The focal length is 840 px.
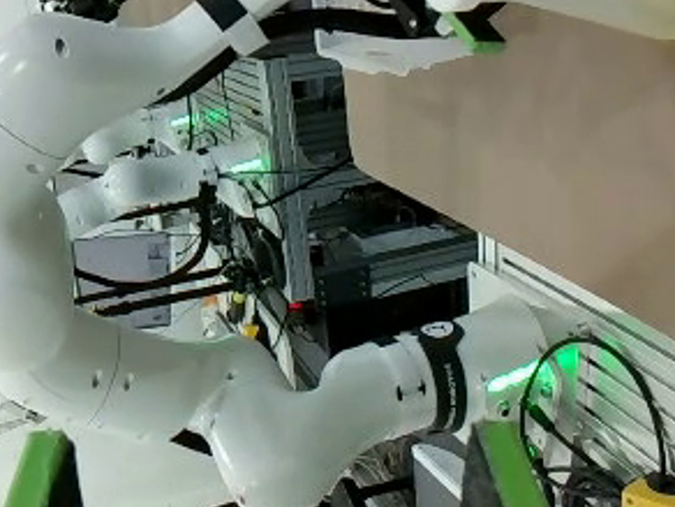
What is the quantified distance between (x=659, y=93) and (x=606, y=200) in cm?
10.1

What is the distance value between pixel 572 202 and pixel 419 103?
25.8 centimetres

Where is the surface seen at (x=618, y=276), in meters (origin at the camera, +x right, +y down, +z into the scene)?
(0.206, 0.017, 0.588)

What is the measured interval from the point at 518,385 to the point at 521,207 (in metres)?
0.290

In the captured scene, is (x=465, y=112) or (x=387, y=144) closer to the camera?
(x=465, y=112)

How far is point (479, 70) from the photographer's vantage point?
0.710 m

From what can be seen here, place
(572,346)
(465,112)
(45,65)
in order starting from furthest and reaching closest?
(572,346) → (465,112) → (45,65)

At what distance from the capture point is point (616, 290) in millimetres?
594

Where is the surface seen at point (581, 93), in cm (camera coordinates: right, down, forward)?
(17.9, -11.4, 58.6)

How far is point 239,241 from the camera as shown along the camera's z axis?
2.348 meters

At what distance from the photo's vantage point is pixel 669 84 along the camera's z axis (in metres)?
0.495

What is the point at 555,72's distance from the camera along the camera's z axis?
1.996 ft

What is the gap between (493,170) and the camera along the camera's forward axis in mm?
728

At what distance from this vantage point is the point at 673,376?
0.753 metres

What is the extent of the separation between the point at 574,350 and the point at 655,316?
34.9 cm

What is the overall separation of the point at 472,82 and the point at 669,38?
0.283 meters

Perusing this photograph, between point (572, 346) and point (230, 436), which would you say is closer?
point (230, 436)

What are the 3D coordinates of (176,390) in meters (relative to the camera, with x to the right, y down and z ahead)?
(-0.151, 0.130, 0.776)

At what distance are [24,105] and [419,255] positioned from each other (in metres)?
1.791

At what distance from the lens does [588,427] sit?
89.4 cm

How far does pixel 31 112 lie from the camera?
21.76 inches

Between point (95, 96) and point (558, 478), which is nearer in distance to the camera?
point (95, 96)

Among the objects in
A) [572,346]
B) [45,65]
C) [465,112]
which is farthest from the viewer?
[572,346]
